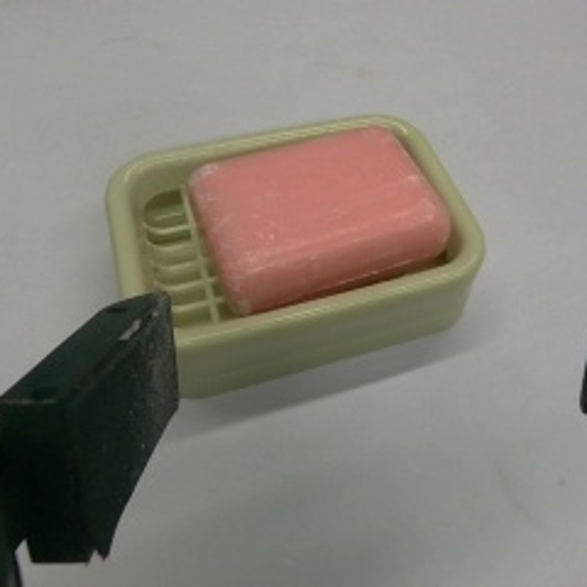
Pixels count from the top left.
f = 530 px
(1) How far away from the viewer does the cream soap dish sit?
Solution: around 17.4 cm
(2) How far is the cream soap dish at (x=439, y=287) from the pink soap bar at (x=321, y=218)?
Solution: around 4.4 cm
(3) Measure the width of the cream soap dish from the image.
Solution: around 12.1 cm
